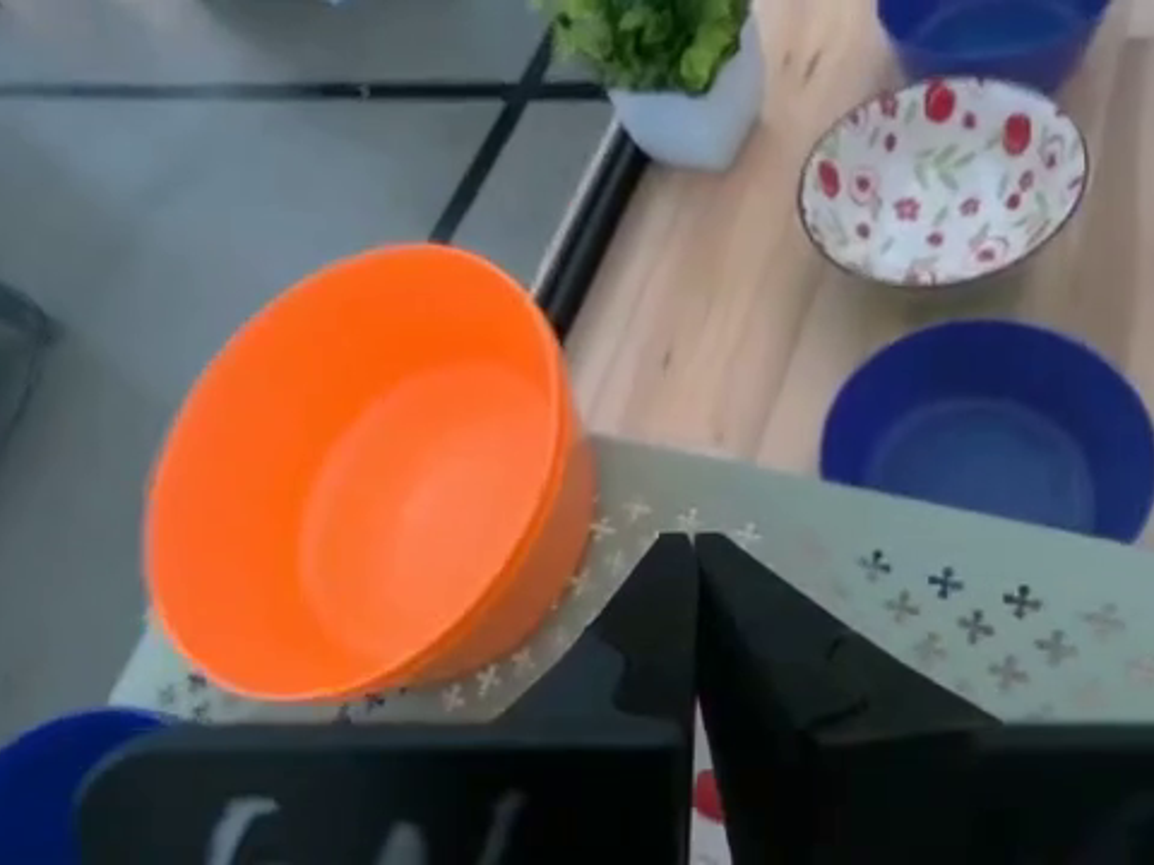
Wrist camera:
When the orange bowl located at (371,508) is moved over to the floral mini bowl located at (943,171), does it end up farther from the camera or closer to it? -> Farther
Suppose the orange bowl located at (371,508) doesn't move. Would the blue bowl located at (986,421) have to travel farther from the camera or closer to the camera to reach it? -> Closer
With an aperture of 17 cm, is the gripper too narrow for the floral mini bowl located at (943,171)? -> No
In this wrist-camera shot, is the floral mini bowl located at (943,171) to the right or the left of the orange bowl located at (371,508)? -> Right
Taking the orange bowl located at (371,508) as the fixed target, in which direction, right or left, must the blue bowl located at (986,421) travel within the frame? -> Left
Ignoring horizontal offset, is the orange bowl located at (371,508) down or up from the floral mini bowl located at (943,171) in the frame? -> Down
Tell me whether the blue bowl located at (986,421) needs to go down or up in the image to reach the floral mini bowl located at (943,171). -> Up
